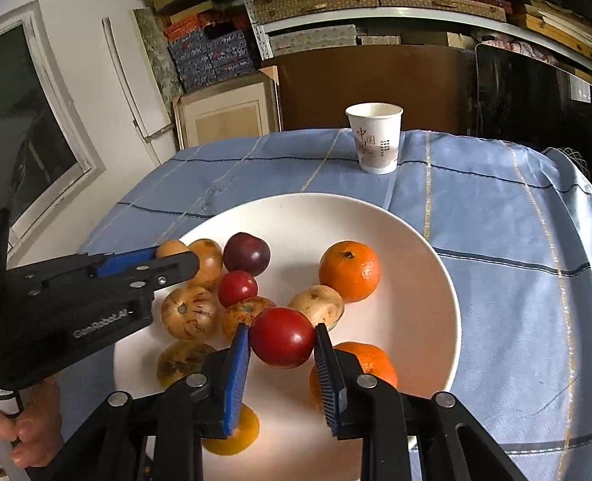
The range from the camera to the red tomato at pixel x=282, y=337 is 11 centimeters.
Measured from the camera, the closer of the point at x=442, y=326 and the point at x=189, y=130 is the point at x=442, y=326.
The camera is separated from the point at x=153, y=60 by 110 centimeters.
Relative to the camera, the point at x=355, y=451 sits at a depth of 10 centimeters.
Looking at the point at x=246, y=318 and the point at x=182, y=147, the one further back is the point at x=182, y=147.
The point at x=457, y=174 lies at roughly 30 centimeters from the camera.
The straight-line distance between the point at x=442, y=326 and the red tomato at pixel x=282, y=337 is 10 centimeters.
